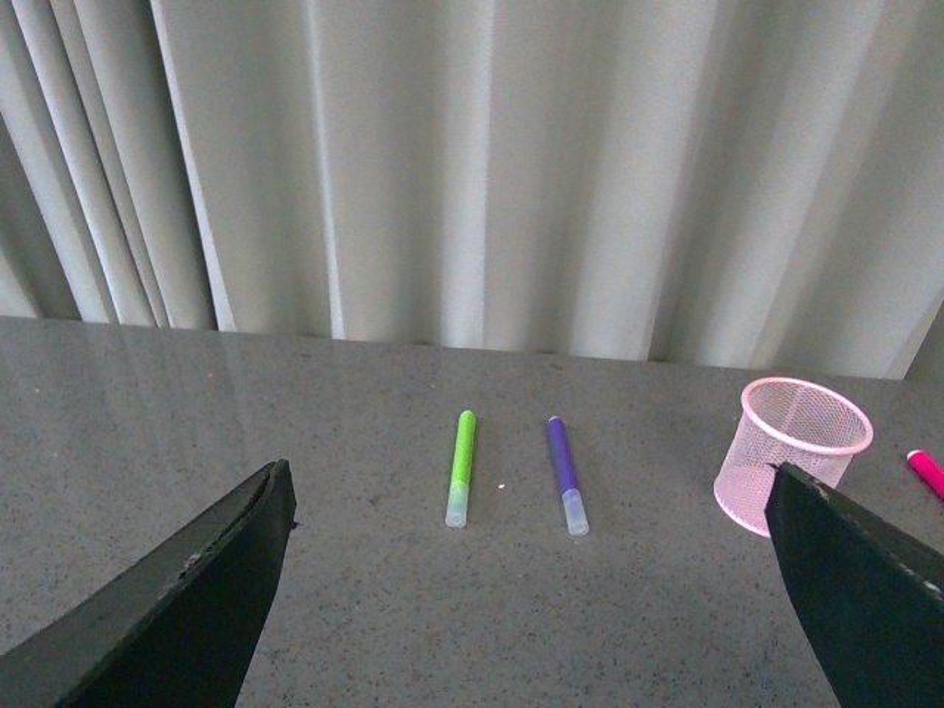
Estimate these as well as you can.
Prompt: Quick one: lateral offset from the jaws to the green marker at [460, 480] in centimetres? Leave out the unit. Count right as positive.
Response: -1.7

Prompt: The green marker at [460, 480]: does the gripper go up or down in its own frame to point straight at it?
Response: down

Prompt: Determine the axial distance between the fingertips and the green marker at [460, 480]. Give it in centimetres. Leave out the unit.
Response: 29.1

